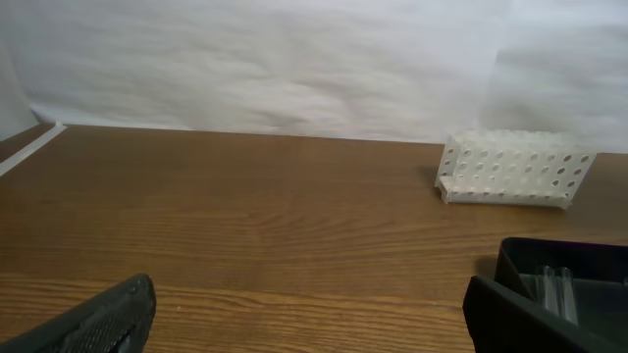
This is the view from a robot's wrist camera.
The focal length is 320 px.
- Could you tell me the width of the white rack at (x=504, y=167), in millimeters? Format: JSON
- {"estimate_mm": 105}
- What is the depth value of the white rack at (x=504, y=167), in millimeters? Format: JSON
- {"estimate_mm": 435}
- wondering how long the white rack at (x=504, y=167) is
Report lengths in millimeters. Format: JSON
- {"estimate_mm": 191}
